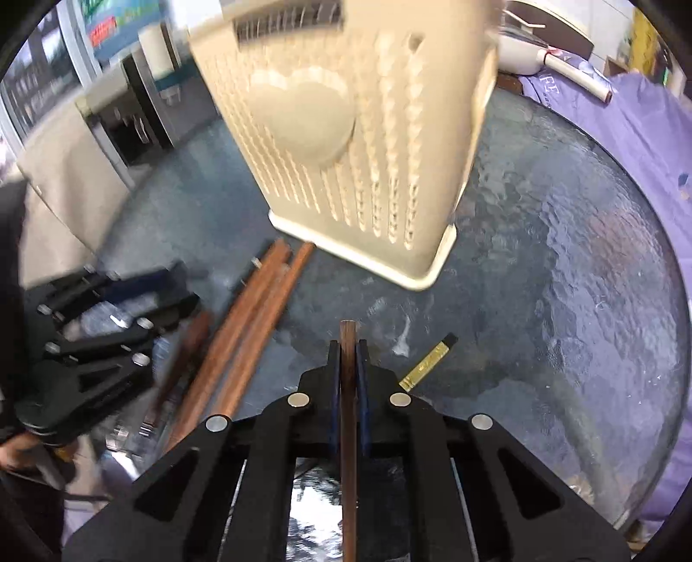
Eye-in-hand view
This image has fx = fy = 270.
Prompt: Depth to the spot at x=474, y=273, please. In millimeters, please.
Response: Its depth is about 161 mm.

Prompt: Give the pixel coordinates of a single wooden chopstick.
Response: x=347, y=346

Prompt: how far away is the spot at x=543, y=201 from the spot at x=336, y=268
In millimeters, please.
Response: It comes to 200 mm.

